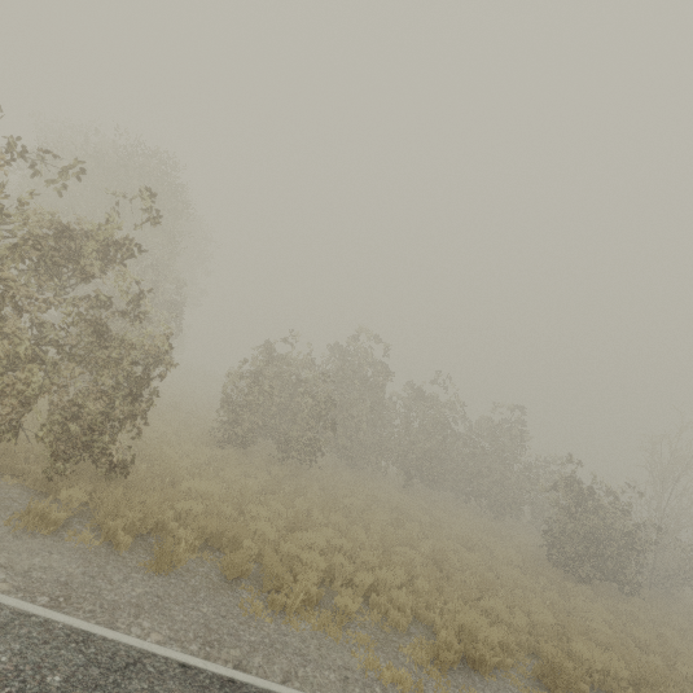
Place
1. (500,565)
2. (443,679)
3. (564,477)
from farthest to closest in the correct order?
(564,477), (500,565), (443,679)

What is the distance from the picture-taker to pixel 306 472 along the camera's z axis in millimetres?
18797

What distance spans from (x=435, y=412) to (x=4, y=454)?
62.6 feet

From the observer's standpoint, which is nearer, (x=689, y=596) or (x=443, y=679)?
(x=443, y=679)

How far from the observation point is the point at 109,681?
14.2ft

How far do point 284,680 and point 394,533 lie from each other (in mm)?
9402

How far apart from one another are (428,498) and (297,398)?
11575 mm

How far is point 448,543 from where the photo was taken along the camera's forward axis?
14.8m

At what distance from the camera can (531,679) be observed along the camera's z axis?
8.41 metres

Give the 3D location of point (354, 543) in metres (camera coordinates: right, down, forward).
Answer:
(0.20, 5.23, 11.39)

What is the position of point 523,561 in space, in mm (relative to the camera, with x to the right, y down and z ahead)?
(7158, 8653, 17411)

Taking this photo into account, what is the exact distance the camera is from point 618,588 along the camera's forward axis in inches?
730

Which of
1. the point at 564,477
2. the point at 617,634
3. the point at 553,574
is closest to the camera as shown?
the point at 617,634

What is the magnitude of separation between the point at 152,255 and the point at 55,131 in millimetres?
18406

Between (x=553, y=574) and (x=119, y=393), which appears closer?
(x=119, y=393)

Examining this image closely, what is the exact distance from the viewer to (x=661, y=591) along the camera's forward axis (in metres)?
23.6

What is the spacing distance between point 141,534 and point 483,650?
6.71 m

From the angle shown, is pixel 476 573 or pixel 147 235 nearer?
pixel 476 573

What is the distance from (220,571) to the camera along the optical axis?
25.4ft

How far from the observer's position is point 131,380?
357 inches

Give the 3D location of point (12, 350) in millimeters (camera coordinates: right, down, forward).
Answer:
(-5914, 60, 7238)

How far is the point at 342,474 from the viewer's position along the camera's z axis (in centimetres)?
2065

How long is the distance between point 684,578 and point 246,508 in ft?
79.1
